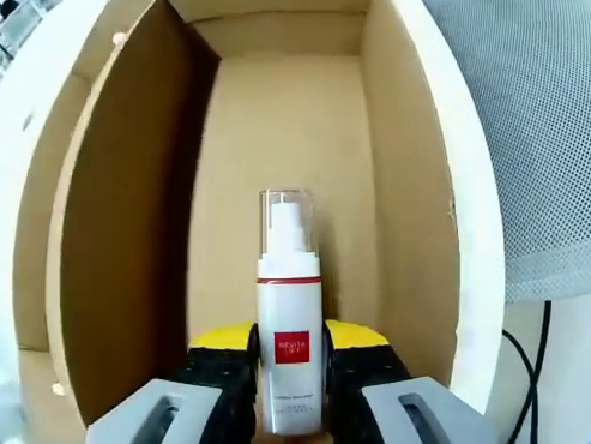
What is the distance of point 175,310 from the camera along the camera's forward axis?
15.2cm

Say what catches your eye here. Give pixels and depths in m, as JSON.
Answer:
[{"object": "white pump bottle", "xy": [289, 334], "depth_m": 0.100}, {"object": "open cardboard shoe box", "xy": [127, 202], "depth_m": 0.118}]

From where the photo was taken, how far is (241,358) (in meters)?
0.077

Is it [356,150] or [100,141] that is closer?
[100,141]

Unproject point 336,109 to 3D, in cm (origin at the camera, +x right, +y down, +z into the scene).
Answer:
(3.1, -8.4, 17.7)

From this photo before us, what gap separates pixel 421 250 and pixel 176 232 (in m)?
0.149

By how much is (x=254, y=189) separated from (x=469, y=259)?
0.167 metres

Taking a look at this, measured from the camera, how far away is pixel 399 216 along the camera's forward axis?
122 mm

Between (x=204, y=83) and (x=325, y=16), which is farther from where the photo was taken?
(x=204, y=83)

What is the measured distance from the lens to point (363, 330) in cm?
9.4

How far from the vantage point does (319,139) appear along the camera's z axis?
172mm

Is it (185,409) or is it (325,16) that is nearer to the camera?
(185,409)

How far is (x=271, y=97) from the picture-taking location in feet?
0.589

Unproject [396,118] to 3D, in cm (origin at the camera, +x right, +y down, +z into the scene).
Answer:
(5.4, -5.4, 11.9)

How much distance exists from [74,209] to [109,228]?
0.025 metres

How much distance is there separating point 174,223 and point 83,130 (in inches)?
3.63

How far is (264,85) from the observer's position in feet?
0.598

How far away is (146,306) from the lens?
5.13 inches
